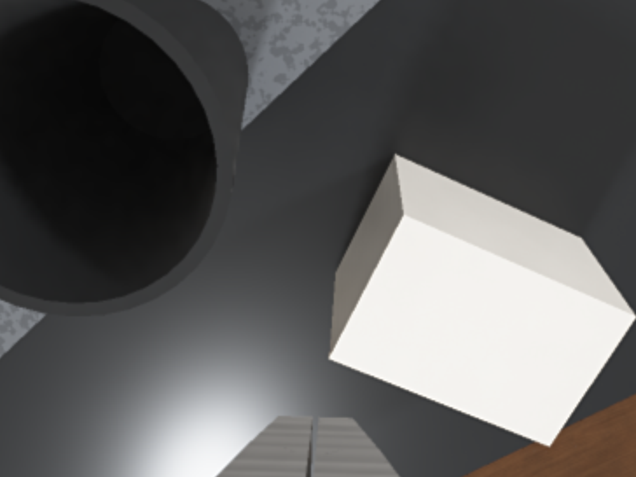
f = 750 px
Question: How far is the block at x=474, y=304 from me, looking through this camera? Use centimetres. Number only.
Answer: 19.1

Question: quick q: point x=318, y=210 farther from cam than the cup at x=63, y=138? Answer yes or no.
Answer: Yes.

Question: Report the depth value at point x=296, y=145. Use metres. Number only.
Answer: 0.231

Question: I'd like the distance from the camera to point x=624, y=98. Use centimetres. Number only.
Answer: 21.9

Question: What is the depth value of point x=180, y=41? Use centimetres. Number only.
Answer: 13.4

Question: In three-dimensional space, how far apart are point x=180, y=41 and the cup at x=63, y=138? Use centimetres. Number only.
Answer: 7.6

